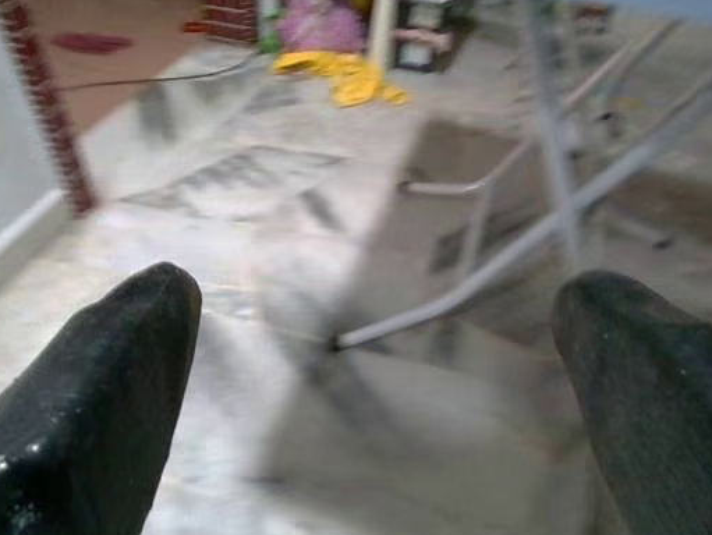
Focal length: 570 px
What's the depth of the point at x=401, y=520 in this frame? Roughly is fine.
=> 84 cm.
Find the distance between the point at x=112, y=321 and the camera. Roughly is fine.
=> 7 cm.
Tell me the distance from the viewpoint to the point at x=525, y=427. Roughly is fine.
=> 94 cm.
